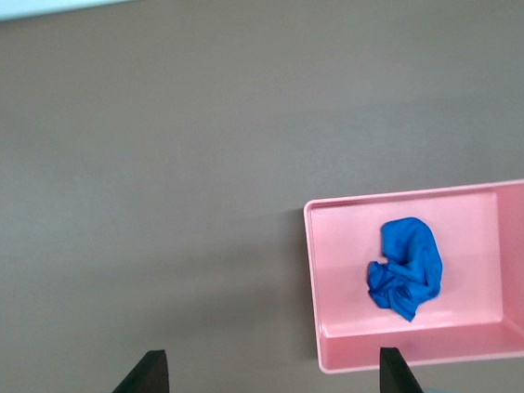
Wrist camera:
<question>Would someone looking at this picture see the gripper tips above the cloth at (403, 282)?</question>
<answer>No.</answer>
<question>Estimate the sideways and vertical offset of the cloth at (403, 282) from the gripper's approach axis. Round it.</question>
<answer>Right 18 cm; down 7 cm.</answer>
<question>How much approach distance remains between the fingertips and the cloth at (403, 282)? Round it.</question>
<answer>38 cm.</answer>
